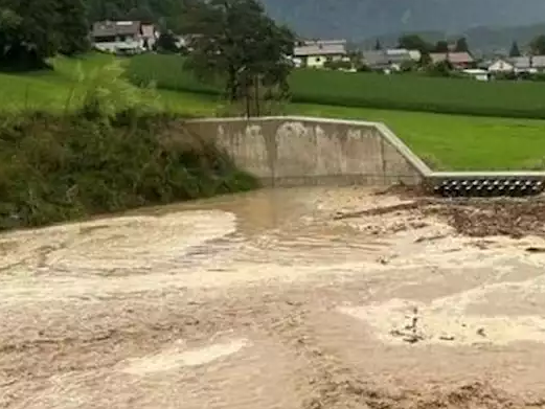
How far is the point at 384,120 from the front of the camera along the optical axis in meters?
30.6

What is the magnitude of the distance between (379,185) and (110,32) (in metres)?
57.0

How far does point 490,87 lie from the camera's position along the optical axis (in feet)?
130

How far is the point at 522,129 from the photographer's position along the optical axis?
27956 mm

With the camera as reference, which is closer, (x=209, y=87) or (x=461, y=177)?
(x=461, y=177)

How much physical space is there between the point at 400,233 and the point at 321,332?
16.5 ft

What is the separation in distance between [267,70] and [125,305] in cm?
1994

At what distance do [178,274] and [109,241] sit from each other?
2963 mm

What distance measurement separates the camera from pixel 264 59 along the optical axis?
30.5 metres

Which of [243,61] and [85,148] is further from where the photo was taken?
[243,61]

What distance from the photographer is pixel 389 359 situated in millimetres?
8105

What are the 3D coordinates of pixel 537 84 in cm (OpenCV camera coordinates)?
(975, -444, 3996)

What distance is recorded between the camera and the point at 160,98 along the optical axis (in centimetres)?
2068

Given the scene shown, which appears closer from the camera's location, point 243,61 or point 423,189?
point 423,189

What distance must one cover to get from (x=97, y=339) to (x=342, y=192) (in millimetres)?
9521

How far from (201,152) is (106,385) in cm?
1188

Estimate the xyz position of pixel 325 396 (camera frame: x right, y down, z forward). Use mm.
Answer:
(356, 1283, 7259)

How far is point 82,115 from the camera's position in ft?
62.9

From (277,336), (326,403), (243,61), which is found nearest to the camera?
(326,403)

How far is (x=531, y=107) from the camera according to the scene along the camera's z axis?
33.9 metres

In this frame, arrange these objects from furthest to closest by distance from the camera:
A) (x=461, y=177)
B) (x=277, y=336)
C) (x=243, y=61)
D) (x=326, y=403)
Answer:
1. (x=243, y=61)
2. (x=461, y=177)
3. (x=277, y=336)
4. (x=326, y=403)

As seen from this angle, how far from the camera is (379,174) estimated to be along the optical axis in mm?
18807

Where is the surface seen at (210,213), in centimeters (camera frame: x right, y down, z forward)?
(-93, 15, 1687)
